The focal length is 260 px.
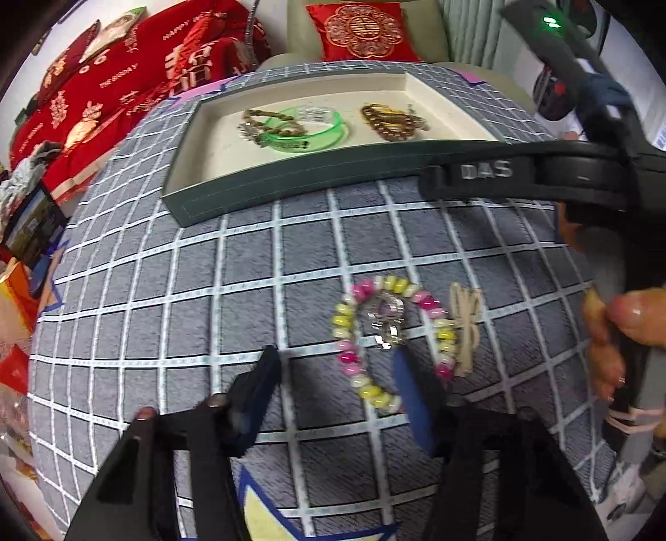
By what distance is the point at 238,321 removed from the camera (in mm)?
135

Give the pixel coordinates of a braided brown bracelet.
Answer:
[258,123]

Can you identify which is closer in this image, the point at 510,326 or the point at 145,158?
the point at 510,326

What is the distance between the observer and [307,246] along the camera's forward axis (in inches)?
6.14

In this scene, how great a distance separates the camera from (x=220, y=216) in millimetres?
171

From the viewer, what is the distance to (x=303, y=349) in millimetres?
127

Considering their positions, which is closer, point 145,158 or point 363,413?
point 363,413

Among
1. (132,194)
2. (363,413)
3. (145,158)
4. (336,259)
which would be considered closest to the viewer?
(363,413)

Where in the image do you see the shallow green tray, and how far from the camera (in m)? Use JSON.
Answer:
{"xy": [291, 175], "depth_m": 0.158}

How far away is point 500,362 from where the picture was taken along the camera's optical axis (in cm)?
11.9

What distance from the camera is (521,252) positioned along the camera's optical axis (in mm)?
152

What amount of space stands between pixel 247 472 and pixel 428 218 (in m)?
0.188

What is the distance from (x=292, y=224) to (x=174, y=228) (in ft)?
0.320

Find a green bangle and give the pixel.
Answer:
(308, 127)

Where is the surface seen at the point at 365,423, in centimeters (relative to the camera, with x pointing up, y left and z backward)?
(-6.5, -1.4, -10.9)

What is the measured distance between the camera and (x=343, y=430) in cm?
10.8

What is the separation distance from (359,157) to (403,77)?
0.804ft

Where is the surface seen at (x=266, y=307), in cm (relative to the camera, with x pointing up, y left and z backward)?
(-1.3, 3.8, -13.8)

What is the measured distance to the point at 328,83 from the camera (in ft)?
0.855

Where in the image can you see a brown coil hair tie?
(387,121)

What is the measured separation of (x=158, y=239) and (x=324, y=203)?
0.133 m
